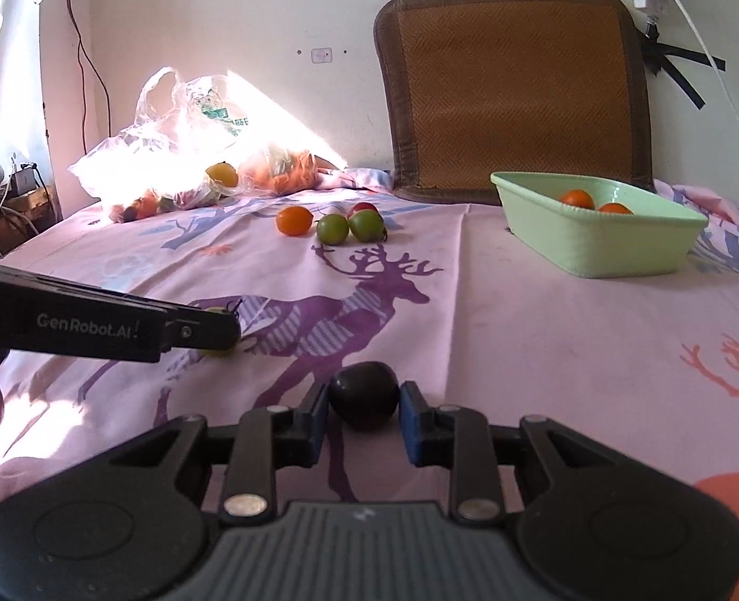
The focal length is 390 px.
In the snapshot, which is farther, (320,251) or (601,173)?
(601,173)

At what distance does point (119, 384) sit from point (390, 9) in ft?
1.85

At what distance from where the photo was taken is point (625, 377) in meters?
0.17

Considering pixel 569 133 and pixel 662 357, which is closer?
pixel 662 357

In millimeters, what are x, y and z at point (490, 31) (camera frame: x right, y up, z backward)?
(167, 367, -431)

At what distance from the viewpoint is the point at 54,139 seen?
1.921 ft

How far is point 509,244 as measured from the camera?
0.33m

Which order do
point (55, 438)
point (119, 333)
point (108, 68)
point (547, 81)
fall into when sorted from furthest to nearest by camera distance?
1. point (108, 68)
2. point (547, 81)
3. point (55, 438)
4. point (119, 333)

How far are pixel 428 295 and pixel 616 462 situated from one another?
7.61 inches

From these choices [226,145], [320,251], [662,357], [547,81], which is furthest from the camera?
[226,145]

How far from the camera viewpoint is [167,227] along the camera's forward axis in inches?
16.75

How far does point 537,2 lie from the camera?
0.39m

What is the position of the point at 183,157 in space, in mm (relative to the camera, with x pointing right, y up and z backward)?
(-287, 221, -536)

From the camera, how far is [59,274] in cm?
32.5

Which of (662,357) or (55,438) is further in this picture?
(662,357)

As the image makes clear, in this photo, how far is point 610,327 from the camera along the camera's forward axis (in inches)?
8.14

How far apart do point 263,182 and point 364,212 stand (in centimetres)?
27.2

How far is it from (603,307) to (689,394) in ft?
0.29

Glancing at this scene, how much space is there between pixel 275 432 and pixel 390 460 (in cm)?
6.4

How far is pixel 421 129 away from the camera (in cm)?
53.3

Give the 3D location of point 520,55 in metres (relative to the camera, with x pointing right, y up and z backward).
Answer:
(0.207, 0.333, -0.437)

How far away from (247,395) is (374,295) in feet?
0.35

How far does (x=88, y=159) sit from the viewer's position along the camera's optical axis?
442 millimetres
